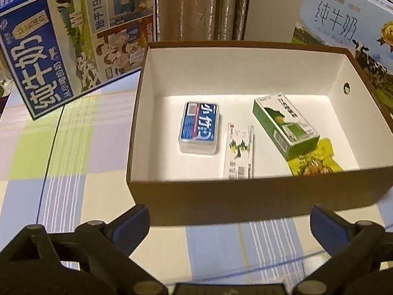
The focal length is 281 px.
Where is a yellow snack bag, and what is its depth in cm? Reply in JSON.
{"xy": [316, 160], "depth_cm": 41.6}
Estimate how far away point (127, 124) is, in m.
0.448
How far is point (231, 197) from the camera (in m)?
0.293
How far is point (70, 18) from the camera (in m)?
0.353
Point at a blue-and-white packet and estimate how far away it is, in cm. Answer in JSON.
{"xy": [199, 127], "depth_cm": 41.5}
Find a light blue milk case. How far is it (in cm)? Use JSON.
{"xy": [362, 25], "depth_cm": 46.4}
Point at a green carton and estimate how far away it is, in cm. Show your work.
Pixel: (284, 124)
Edges: (268, 135), (300, 113)
Size in the image = √((300 − 268)² + (135 − 113)²) = 39 px
Actual size ≈ 6.4 cm
Depth = focal length × actual size / size in the image = 281 × 6.4 / 39 = 46.1 cm
